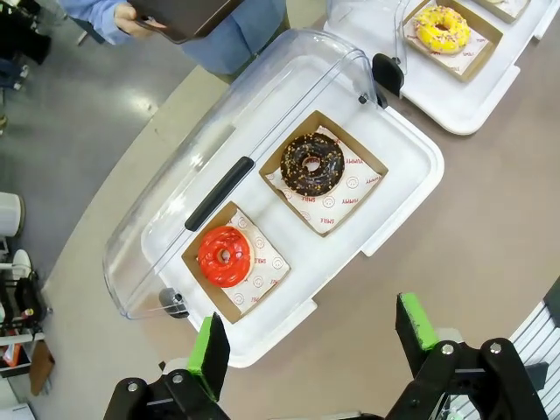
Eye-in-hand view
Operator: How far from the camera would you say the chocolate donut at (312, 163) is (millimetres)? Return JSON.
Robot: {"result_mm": 452}
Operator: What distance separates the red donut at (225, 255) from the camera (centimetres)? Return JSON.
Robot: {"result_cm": 47.6}
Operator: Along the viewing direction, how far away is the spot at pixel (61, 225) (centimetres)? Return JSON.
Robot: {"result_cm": 196.8}
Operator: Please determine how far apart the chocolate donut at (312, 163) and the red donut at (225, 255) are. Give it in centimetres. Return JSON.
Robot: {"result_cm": 19.1}
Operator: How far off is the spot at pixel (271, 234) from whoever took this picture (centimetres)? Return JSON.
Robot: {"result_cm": 48.2}
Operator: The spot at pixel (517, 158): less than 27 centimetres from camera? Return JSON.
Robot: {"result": false}
